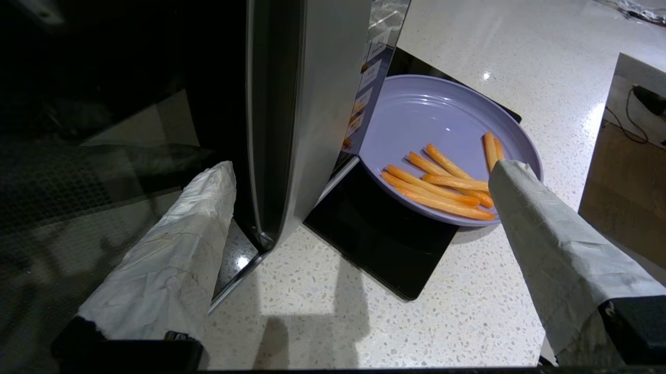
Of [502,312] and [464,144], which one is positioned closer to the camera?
[502,312]

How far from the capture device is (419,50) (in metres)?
0.496

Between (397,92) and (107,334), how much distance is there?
357mm

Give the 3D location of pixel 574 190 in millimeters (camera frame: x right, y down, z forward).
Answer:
(264, 0, 368)

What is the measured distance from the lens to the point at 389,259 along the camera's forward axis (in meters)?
0.270

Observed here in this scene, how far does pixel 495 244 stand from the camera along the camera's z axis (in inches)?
12.02

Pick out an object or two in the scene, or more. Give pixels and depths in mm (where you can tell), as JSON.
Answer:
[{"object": "plate", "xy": [432, 120], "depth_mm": 372}, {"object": "curved silver handle", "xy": [275, 120]}]

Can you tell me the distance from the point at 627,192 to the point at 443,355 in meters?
1.804

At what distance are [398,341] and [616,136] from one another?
211.4 centimetres

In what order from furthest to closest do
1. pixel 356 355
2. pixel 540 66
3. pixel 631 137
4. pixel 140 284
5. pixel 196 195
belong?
pixel 631 137
pixel 540 66
pixel 356 355
pixel 196 195
pixel 140 284

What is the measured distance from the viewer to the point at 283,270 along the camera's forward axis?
25.3cm

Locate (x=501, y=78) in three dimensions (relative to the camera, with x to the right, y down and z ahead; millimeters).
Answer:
(245, -165, 490)

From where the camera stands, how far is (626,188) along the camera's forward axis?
153.9 centimetres

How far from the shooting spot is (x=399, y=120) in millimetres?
359

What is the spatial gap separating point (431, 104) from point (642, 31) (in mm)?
655

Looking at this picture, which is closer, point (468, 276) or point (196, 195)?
point (196, 195)

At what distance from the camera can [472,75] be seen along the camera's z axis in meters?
0.481

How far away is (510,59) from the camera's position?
1.741 feet
